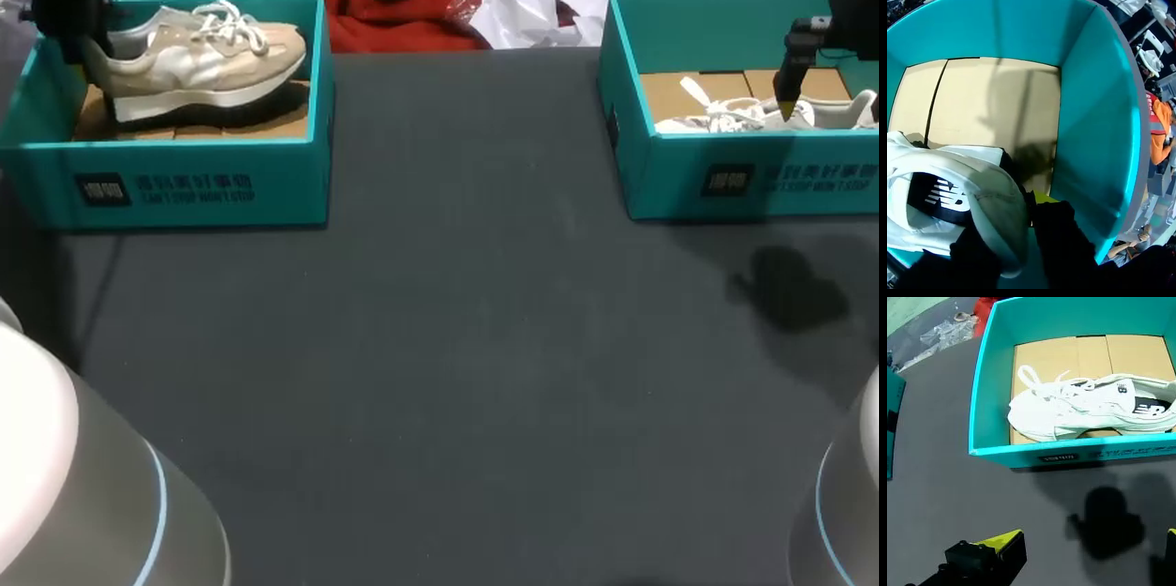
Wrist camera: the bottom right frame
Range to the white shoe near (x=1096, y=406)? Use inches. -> 9.7 in.
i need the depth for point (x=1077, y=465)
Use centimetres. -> It's 34.4 cm away.
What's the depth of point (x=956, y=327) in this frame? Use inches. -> It's roughly 67.2 in from the lens.
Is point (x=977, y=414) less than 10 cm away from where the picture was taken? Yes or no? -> no
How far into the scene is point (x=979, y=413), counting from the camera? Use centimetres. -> I'd estimate 27.4 cm.
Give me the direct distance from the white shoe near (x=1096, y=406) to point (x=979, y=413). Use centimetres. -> Looks like 16.0 cm.
